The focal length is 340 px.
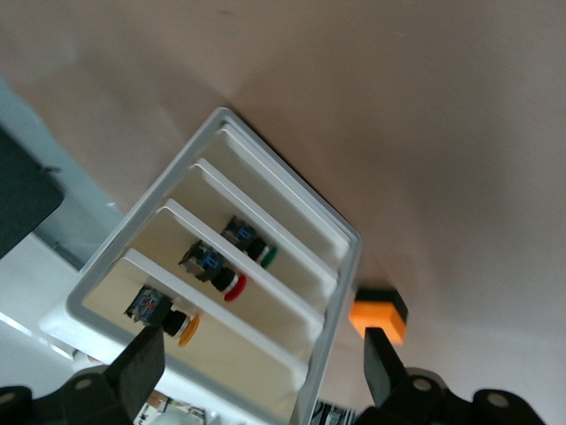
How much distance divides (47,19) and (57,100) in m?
0.155

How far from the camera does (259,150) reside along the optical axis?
45.4 centimetres

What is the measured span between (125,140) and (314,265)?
38.6 cm

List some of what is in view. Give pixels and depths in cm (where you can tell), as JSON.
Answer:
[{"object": "green-capped button", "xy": [248, 242], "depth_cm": 45.8}, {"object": "uppermost drawer", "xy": [225, 350]}, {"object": "red-capped button", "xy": [212, 267], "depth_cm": 39.8}, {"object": "cabinet", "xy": [336, 301], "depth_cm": 46.4}]

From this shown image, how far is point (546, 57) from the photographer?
27.6 centimetres

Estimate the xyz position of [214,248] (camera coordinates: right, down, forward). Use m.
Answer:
(-0.084, 0.038, 0.403)

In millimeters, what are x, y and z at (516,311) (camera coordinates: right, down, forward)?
(355, 146, 521)

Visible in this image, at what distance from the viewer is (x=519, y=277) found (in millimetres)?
468

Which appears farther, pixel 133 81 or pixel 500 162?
pixel 133 81

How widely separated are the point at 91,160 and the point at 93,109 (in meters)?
0.155

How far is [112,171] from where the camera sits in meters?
0.675

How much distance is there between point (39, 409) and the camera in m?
0.100

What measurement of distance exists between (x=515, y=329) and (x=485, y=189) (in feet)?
1.023

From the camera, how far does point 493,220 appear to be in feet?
1.357

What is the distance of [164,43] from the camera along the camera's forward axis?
1.344ft

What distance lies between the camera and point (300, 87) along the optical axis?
383 millimetres

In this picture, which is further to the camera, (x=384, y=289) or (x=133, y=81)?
(x=384, y=289)

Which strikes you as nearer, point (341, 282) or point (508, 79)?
point (508, 79)
